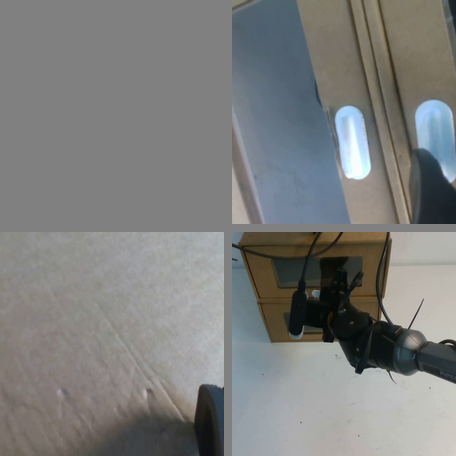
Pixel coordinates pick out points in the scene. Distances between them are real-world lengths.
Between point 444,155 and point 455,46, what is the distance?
0.156ft

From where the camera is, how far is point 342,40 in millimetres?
141

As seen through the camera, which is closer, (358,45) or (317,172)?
(358,45)

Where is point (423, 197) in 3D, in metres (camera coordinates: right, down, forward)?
(0.013, 0.014, 0.046)

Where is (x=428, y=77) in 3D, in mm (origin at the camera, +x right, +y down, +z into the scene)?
(38, -16, 127)

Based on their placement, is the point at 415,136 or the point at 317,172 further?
the point at 317,172

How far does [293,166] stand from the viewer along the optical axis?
17.5 centimetres

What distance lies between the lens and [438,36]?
0.123m

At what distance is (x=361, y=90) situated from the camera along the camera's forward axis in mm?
141

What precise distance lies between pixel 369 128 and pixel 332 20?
0.187ft

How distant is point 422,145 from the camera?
0.423 feet

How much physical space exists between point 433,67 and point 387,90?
2.3 cm

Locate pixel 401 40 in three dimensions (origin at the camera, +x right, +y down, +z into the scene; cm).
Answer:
(2.6, -3.3, 12.9)

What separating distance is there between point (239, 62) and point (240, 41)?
0.013m

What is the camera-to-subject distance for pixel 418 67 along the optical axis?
128 mm

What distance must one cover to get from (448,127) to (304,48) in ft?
0.286

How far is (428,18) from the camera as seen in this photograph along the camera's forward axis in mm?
123

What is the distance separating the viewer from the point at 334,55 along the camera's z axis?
0.144 m

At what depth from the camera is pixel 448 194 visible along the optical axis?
0.145ft

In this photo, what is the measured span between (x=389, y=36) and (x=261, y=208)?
0.458ft
